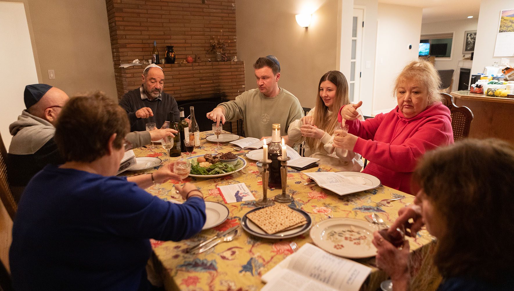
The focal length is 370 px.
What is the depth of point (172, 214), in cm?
117.2
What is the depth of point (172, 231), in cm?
116.8
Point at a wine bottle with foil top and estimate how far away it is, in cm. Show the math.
Location: (274, 157)
Edges: (274, 187), (275, 123)
Size in pixels = sqrt((275 - 274)^2 + (187 - 123)^2) = 64 px
True size ≈ 29.8 cm
Distance = focal length * true size / size in pixels = 370 * 29.8 / 64 = 172.3 cm
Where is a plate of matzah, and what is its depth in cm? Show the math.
Location: (276, 221)
Edges: (241, 222), (312, 221)
Size in pixels = sqrt((312 - 241)^2 + (222 - 221)^2) = 71 px
True size ≈ 25.8 cm
Distance = focal length * true size / size in pixels = 370 * 25.8 / 71 = 134.5 cm
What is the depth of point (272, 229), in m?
1.296
